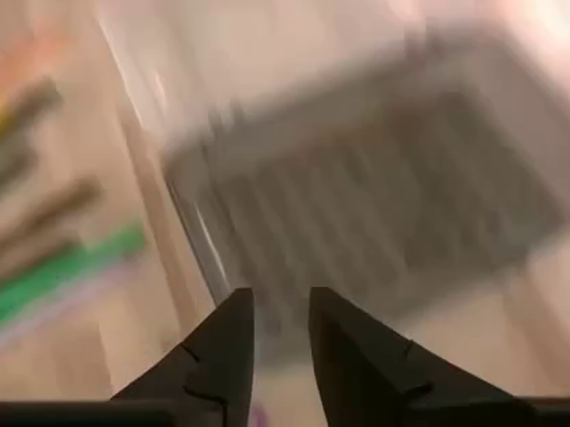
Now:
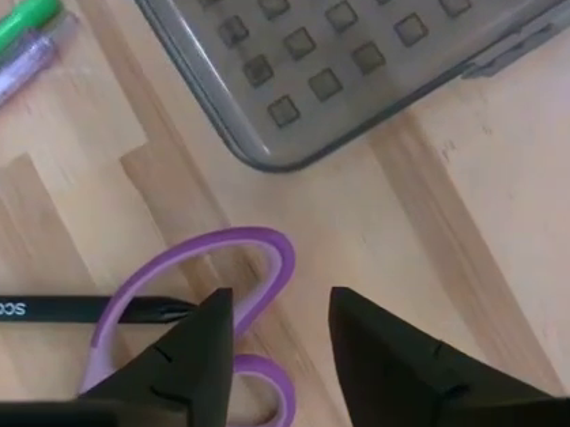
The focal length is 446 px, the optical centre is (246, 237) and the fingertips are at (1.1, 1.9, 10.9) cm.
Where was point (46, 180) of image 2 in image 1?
[106, 343]
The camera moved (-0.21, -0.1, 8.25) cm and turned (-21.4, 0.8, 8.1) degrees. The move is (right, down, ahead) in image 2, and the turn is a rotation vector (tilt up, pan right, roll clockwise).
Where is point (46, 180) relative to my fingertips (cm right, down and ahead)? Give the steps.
In image 1: (106, 343)
Lens distortion: small
With the camera's turn undone = (106, 343) rotated by (21.4, -0.8, -8.1) degrees = (107, 193)
Disparity in x = 107 − 46 = 61 px
Pixels from centre = 107 − 246 = -139 px
Depth = (focal length × move right − pixels from centre × move ahead) ÷ disparity = (446 × (-0.21) − (-139) × 8.25) ÷ 61 = (-93.66 − (-1146.75)) ÷ 61 = 1053.09 ÷ 61 = 17.3 cm
Right of the camera = (x − centre x) × depth ÷ focal length = (46 − 246) × 17.3 ÷ 446 = -7.8 cm
Down from the camera = (y − centre y) × depth ÷ focal length = (180 − 237) × 17.3 ÷ 446 = -2.2 cm
From the fingertips = (right, down, depth) − fingertips = (-7.8, -2.2, 17.3) − (1.1, 1.9, 10.9) = (-8.9, -4.1, 6.4) cm
Between the fingers? no
